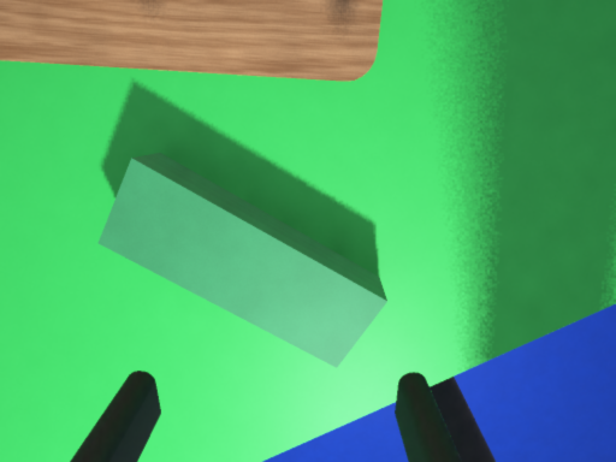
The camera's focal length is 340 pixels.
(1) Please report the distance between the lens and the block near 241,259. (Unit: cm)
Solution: Approximately 19.1 centimeters.
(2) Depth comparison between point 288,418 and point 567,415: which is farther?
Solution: Probably point 567,415.
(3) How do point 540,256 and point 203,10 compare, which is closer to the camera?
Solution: point 203,10
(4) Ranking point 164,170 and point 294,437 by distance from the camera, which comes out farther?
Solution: Looks like point 294,437.
